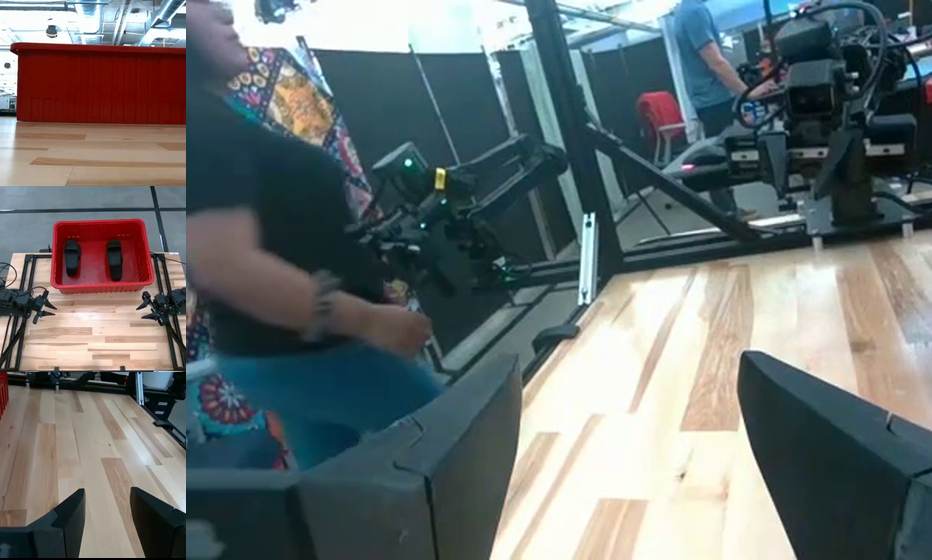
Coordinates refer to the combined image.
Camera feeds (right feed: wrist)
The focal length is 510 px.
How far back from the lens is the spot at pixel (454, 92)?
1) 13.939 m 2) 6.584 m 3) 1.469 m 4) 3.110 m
4)
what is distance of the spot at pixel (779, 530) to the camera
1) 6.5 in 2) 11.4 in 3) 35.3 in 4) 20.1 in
2)
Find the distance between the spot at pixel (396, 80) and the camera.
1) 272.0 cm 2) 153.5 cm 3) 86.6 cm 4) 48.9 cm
1)
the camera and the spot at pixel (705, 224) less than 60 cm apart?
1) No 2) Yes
1)
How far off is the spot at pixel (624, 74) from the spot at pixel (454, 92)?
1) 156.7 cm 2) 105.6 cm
1)
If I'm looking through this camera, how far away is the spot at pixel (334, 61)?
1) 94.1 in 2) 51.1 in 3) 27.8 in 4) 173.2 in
1)
